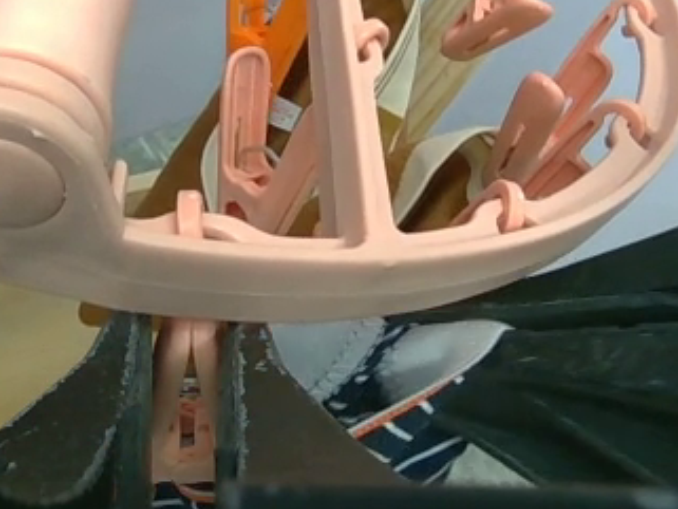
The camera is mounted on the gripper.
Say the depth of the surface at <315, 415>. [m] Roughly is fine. The surface at <315, 415> appears at a camera distance of 0.09 m.
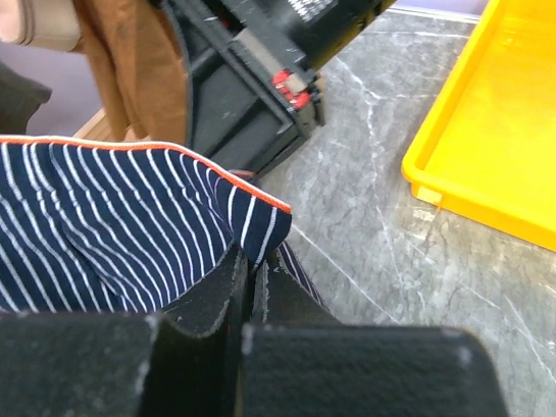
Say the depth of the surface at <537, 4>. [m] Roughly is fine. The surface at <537, 4> appears at a camera distance of 0.53 m.
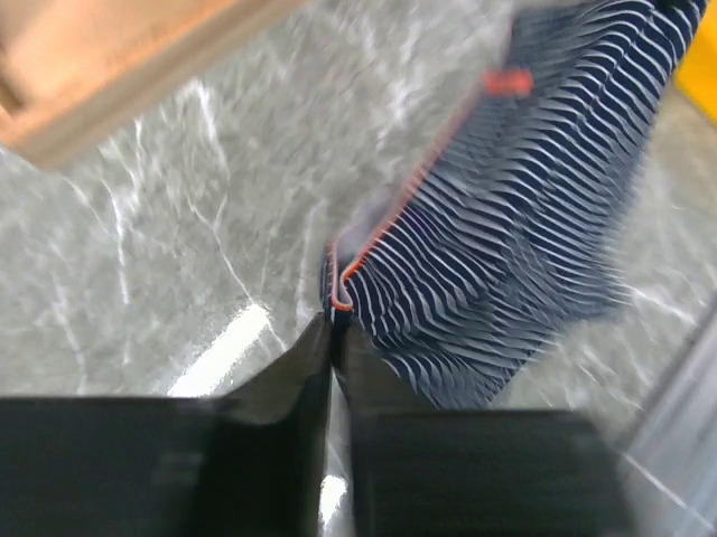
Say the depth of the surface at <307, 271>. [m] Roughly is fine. The surface at <307, 271> appears at a camera distance of 0.34 m.
